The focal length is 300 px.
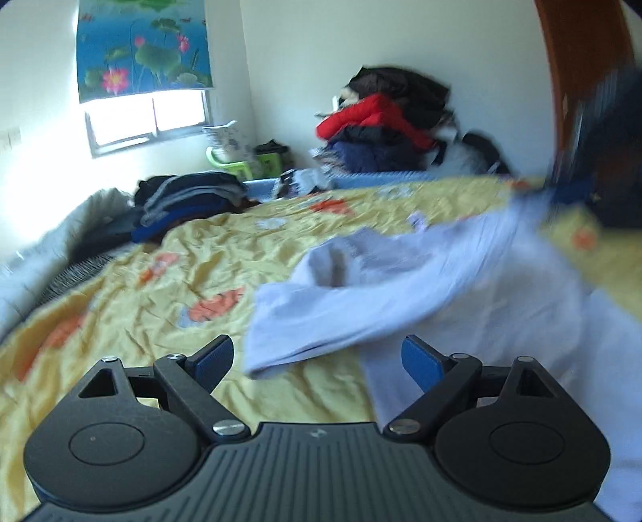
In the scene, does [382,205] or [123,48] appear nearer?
[382,205]

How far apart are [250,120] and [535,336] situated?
2.933 meters

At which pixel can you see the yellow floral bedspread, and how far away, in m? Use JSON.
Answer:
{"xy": [161, 281], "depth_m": 0.409}

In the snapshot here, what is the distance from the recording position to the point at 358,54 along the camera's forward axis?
1.944 m

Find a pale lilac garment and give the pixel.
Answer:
(401, 289)

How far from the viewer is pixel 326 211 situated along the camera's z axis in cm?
63.0

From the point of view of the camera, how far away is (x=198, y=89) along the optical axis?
6.675 ft

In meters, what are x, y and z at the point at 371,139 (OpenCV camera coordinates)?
(0.294, -0.691, 1.517)

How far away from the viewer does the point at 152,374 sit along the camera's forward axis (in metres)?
0.087

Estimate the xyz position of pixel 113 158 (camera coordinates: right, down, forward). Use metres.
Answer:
(-1.377, -0.734, 1.592)

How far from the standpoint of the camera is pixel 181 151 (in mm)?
2056

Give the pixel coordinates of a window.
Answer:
(149, 117)

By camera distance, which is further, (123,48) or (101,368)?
(123,48)

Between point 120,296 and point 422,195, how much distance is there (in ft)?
2.183

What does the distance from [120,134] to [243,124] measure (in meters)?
1.230

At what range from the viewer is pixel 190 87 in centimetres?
197.5

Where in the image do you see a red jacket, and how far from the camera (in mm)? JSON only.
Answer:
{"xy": [373, 117], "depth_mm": 1502}

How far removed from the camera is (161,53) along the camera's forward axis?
1.648 metres

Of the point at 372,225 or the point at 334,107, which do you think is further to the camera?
the point at 334,107

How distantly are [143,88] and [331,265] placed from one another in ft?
7.295

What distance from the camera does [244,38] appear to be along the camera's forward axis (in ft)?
7.508
